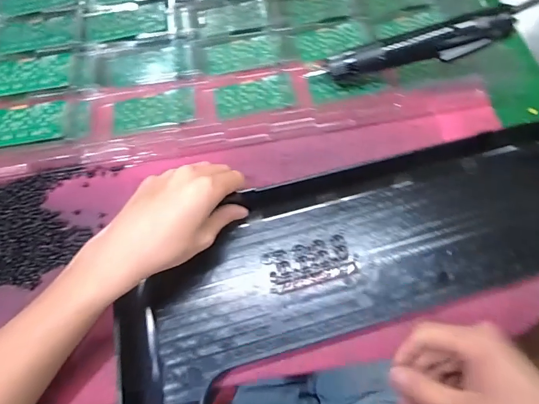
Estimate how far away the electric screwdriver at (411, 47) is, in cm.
43.1
